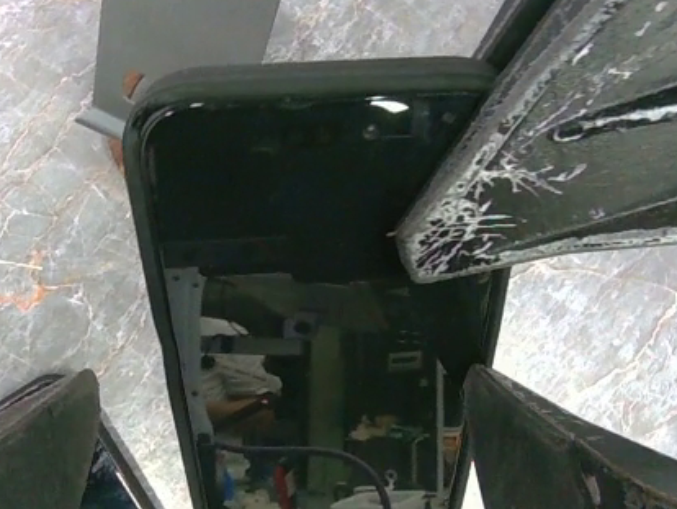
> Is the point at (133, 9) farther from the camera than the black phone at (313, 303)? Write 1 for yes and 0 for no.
1
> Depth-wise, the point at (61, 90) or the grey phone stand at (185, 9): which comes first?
the grey phone stand at (185, 9)
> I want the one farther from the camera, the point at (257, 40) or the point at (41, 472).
the point at (257, 40)
